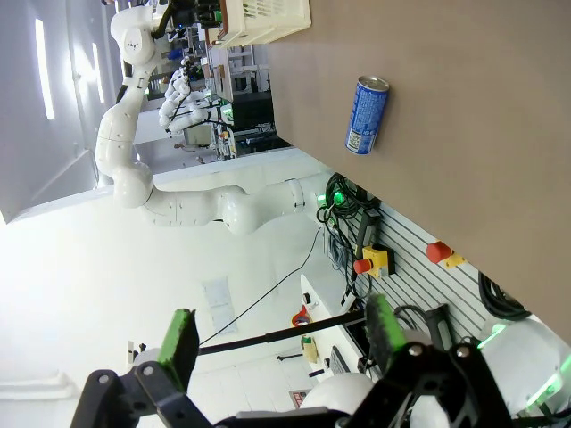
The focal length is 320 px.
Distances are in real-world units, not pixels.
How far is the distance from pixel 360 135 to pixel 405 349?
46.0 cm

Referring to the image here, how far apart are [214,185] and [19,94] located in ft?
6.535

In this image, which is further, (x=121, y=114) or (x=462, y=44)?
(x=121, y=114)

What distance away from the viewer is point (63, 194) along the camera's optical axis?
103.79 inches

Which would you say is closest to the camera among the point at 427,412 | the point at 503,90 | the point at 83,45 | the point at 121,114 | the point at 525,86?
the point at 525,86

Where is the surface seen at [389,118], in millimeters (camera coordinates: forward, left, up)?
(496, -174, 170)

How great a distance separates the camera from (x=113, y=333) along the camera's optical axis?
2.086m

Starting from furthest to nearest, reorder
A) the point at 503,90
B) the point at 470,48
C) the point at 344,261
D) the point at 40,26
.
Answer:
the point at 40,26 > the point at 344,261 > the point at 470,48 > the point at 503,90

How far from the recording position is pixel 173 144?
5.865 meters

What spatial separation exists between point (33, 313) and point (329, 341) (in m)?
2.175

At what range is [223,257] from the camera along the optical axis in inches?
83.13

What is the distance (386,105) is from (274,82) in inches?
24.31

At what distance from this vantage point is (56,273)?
1.788 meters

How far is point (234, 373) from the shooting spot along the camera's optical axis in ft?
8.506

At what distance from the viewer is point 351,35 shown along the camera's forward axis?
1.712ft

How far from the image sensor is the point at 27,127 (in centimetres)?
203.3

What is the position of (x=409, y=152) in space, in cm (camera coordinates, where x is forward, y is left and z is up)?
(47.2, -19.5, 10.8)

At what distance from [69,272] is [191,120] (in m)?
1.772

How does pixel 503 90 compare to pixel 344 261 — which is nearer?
pixel 503 90

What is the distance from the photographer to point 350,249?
3.316 ft

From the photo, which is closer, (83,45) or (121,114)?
(121,114)

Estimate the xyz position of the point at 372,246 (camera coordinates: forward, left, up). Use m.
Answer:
(0.880, -0.247, -0.073)

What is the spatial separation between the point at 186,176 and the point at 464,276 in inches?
63.59
